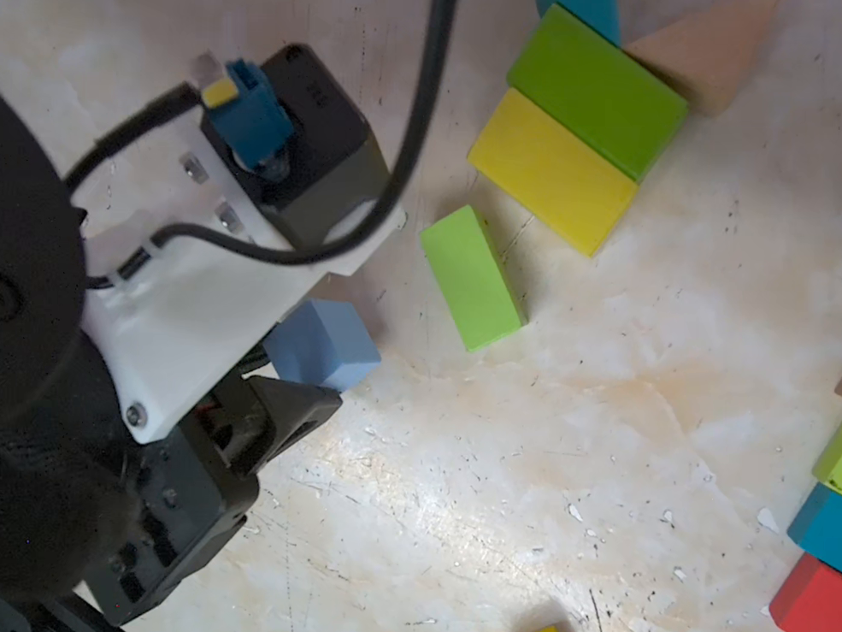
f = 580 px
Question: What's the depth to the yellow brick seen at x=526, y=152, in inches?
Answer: 8.5 in.

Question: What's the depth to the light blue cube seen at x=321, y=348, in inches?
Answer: 9.3 in.

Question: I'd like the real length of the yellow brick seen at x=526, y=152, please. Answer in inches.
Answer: 2.3 in.

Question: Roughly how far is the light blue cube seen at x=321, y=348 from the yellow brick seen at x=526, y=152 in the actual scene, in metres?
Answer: 0.108 m.

